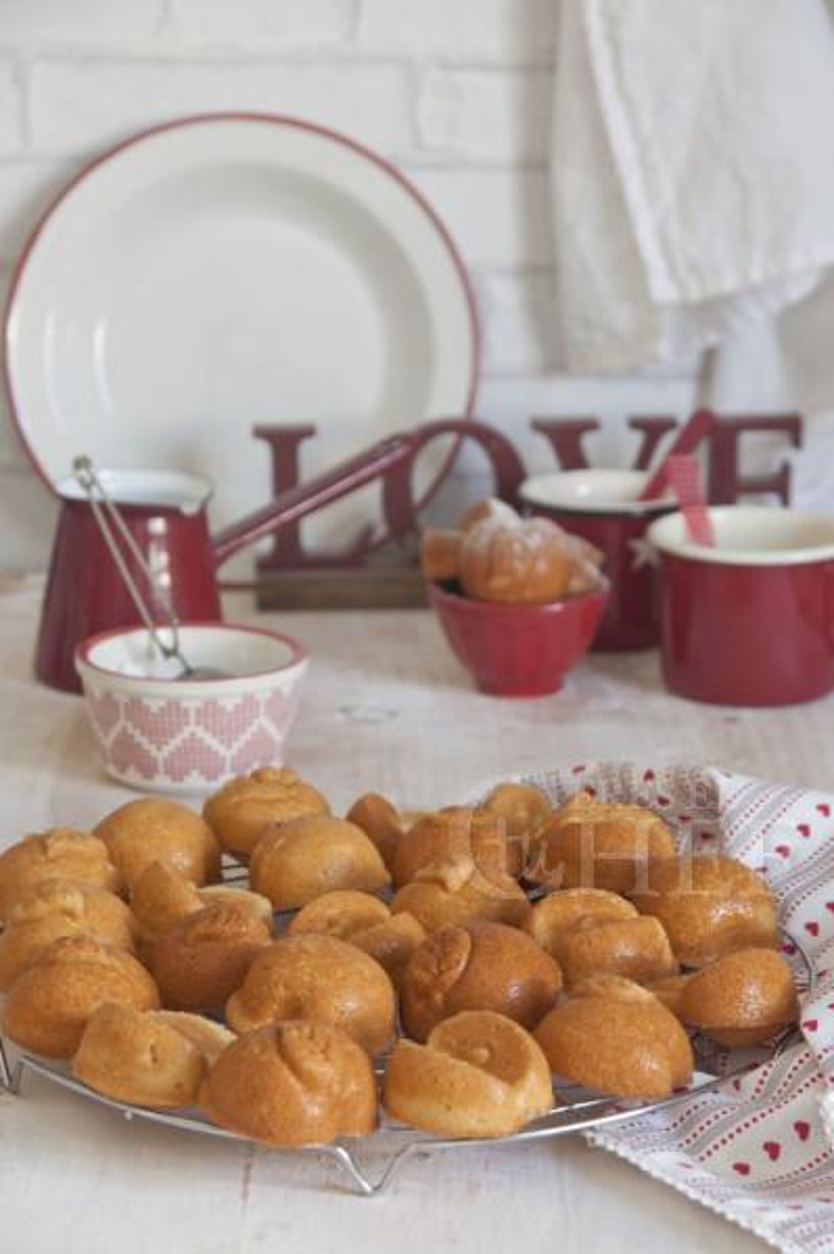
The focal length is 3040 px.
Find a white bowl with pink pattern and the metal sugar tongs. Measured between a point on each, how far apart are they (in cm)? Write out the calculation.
White bowl with pink pattern: at (191, 709), depth ~ 150.0 cm
Metal sugar tongs: at (141, 561), depth ~ 161.3 cm
Difference in the image plane ~ 8.3 cm
Depth difference = 161.3 - 150.0 = 11.3 cm
Total distance = sqrt(difference in the image plane**2 + depth difference**2) = sqrt(8.3**2 + 11.3**2) = 14.0 cm
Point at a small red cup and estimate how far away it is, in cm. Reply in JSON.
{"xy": [519, 638], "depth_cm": 163.0}
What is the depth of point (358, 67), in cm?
186.1
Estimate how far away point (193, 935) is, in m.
1.18
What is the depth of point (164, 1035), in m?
1.12
